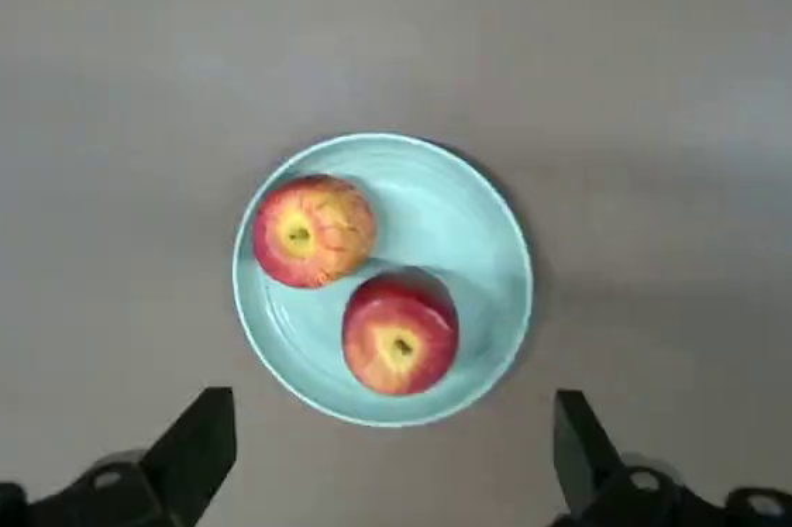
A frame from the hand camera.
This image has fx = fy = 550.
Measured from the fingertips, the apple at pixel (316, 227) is 18.3 centimetres away.
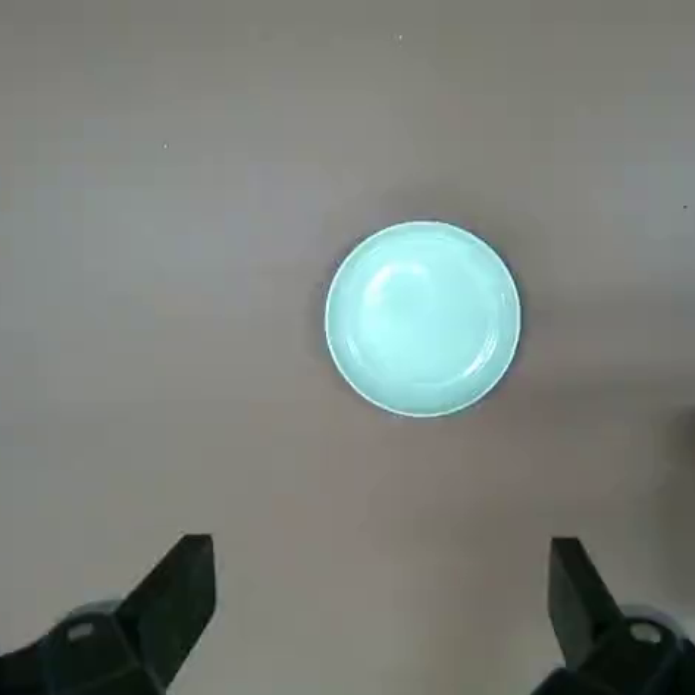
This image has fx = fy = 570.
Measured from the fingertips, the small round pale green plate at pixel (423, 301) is 44.9 centimetres away.
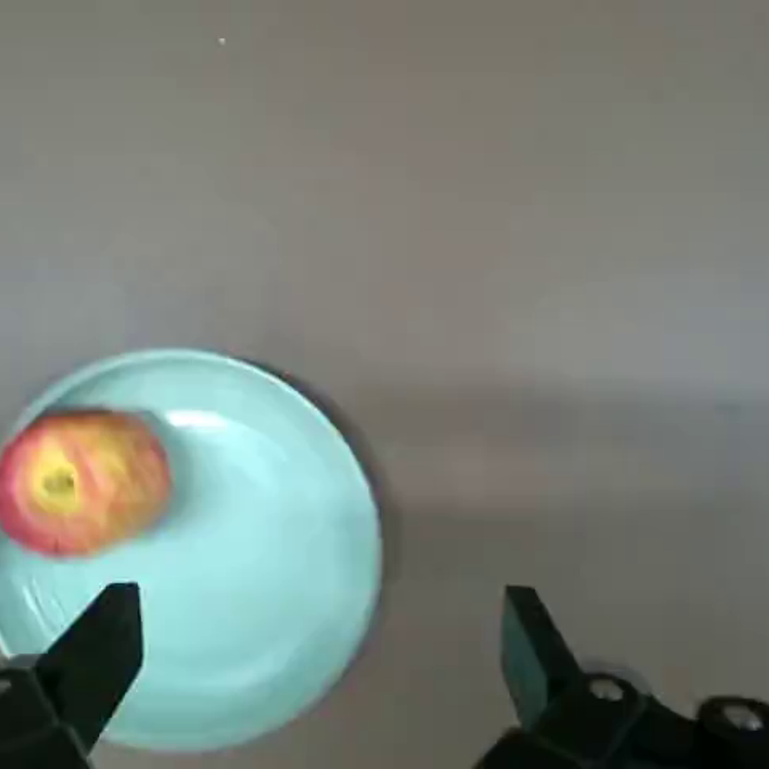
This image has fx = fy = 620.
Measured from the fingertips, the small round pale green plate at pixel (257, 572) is 18.0 centimetres away.
